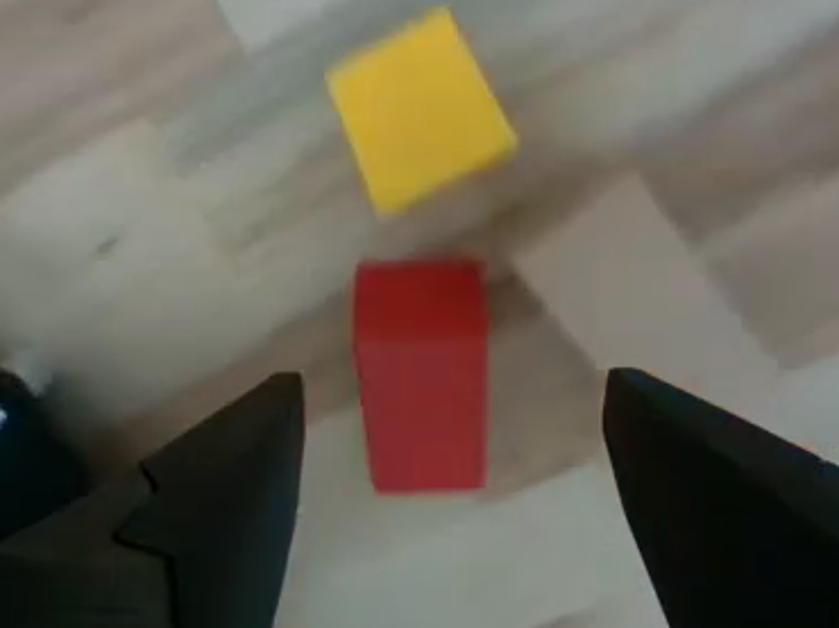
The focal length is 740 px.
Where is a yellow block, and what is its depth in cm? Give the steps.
Position in the image: (420, 103)
Edge pixels: (350, 145), (483, 76)
Size in pixels = sqrt((483 - 350)**2 + (145 - 76)**2) = 150 px
Actual size ~ 3.0 cm
Depth = focal length * actual size / size in pixels = 740 * 3.0 / 150 = 14.8 cm
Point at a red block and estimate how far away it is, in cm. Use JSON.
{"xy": [425, 400], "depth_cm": 16.5}
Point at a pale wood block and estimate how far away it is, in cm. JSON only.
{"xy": [624, 259], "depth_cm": 17.9}
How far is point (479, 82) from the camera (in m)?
0.147
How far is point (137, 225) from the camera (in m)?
0.178
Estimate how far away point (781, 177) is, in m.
0.172
